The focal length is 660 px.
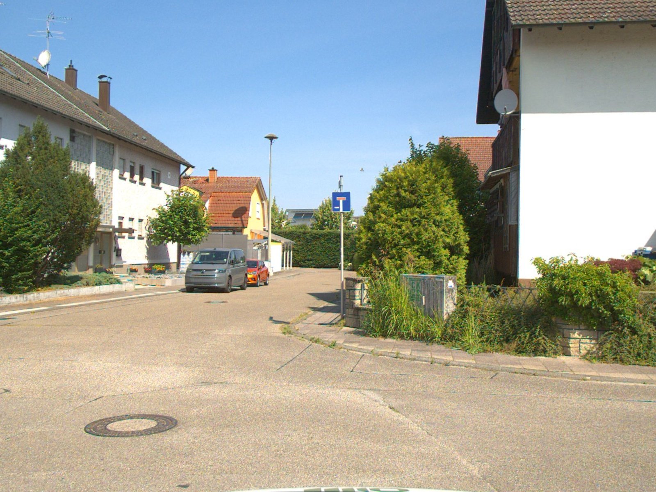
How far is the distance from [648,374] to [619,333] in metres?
1.05

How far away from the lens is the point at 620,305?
378 inches

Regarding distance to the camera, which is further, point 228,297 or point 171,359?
point 228,297

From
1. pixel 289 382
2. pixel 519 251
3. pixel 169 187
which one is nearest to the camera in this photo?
pixel 289 382

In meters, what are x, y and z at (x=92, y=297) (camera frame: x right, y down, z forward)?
(-8.19, 1.72, 22.98)

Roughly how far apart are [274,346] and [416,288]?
110 inches

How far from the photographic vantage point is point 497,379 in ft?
27.4

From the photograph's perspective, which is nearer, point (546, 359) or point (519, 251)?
point (546, 359)

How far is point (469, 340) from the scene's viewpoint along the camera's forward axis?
10.8 metres

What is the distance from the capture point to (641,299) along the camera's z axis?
1019 centimetres

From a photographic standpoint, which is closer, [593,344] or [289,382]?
[289,382]

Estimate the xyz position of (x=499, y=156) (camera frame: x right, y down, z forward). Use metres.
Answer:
(5.25, -2.63, 20.30)

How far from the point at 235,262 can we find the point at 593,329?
21.1m

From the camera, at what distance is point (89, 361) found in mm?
9338

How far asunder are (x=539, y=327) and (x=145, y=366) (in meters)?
5.79

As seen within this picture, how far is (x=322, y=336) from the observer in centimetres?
1256

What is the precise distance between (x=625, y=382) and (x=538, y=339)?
1.77 meters

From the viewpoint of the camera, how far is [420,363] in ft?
30.9

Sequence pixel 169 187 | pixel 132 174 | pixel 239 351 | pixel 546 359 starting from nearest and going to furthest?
pixel 546 359 → pixel 239 351 → pixel 132 174 → pixel 169 187

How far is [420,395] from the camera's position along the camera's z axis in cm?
738

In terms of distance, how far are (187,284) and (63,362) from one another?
19.4 metres

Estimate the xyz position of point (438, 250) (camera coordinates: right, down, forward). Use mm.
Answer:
(2855, 107, 17140)

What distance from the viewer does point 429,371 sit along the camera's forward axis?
8798mm
